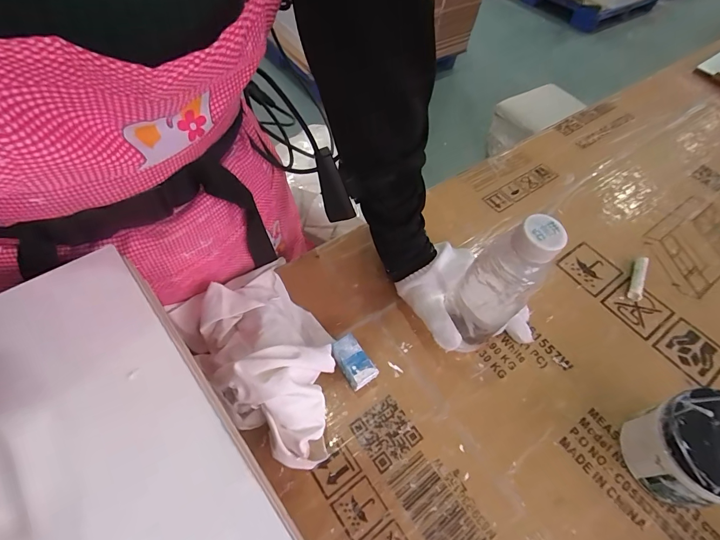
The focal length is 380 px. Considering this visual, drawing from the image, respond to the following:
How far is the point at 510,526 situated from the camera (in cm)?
31.9

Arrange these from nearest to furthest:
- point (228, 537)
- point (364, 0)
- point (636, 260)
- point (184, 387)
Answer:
point (228, 537), point (184, 387), point (364, 0), point (636, 260)

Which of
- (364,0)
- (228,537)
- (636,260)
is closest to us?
(228,537)

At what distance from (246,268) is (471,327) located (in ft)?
0.805

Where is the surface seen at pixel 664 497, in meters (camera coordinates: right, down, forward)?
(0.258, 0.193, 0.322)

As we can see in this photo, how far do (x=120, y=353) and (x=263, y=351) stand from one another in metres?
0.106

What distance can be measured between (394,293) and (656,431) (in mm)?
263

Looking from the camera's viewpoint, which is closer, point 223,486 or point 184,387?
point 223,486

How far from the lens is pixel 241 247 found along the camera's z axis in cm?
39.3

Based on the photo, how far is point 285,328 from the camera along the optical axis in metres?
0.370

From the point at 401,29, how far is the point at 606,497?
41.4 cm

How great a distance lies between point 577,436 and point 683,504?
0.086 m

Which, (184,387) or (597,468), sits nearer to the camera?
(184,387)

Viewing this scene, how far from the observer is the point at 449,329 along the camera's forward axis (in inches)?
14.41

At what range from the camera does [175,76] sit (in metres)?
0.166

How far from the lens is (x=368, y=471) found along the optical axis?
335mm

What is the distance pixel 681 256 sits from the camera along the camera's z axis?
0.477 metres

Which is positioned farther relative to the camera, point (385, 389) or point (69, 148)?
point (385, 389)

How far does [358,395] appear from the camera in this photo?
0.371 meters

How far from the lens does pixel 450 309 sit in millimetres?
376

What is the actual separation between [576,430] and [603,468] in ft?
0.118

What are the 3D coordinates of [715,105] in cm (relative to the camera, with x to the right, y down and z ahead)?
(64.2, -29.8, 68.6)

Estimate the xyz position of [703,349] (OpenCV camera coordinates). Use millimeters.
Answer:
(366, 84, 405)
